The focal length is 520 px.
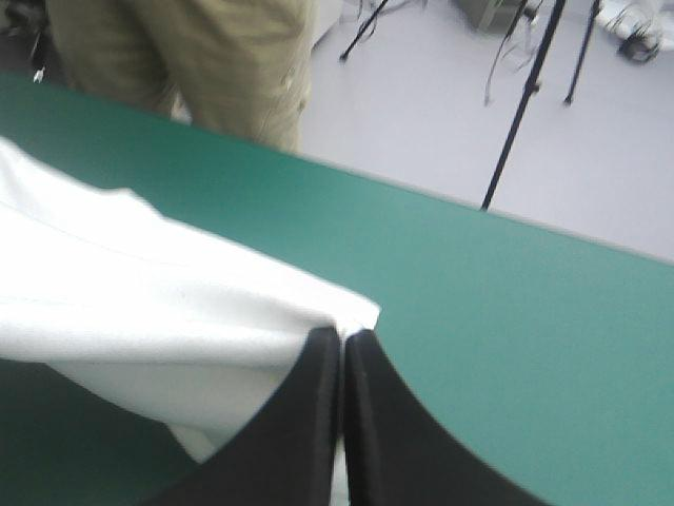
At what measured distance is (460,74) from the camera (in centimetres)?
208.3

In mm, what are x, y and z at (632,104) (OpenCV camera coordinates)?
(1212, -506, 2148)

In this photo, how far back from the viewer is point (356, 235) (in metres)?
0.436

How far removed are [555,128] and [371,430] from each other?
2.082 m

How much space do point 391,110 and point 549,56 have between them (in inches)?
36.13

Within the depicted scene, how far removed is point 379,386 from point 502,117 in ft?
6.534

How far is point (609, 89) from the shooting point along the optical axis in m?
2.198

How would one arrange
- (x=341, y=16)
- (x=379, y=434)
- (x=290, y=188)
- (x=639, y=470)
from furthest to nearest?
(x=341, y=16)
(x=290, y=188)
(x=639, y=470)
(x=379, y=434)

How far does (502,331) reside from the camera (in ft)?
1.307

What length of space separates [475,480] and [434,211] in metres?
0.414

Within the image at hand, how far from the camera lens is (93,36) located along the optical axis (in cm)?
63.3

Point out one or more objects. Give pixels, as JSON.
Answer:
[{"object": "T-shirt", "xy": [137, 305]}]

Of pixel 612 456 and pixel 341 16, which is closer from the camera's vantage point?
pixel 612 456

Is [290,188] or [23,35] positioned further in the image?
[23,35]

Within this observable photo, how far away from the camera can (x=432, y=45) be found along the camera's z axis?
2.194 m

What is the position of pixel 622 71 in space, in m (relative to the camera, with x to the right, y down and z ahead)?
(1.267, -0.696, 2.320)

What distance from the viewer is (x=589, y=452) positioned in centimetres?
34.8

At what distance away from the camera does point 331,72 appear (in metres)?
1.947
